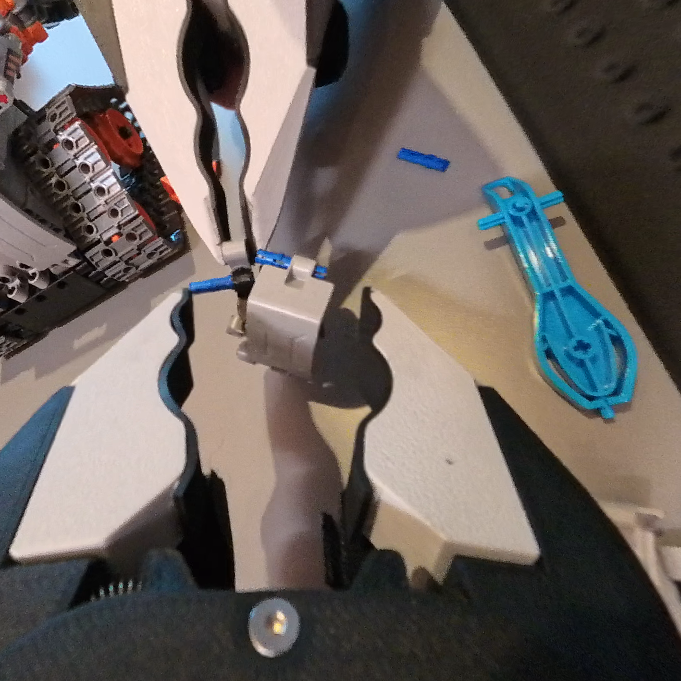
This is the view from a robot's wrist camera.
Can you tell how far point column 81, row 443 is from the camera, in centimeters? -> From where the picture was taken, point column 81, row 443 is about 7.1 centimeters away.
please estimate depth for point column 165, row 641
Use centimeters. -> The estimated depth of point column 165, row 641 from the camera is 4.6 centimeters.
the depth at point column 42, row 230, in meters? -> Seen from the camera, point column 42, row 230 lies at a depth of 0.168 meters.
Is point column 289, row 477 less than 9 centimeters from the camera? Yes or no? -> no
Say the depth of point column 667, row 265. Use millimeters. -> The camera sees point column 667, row 265 at a depth of 143 millimeters.
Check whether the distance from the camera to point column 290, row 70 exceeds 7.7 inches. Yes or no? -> no
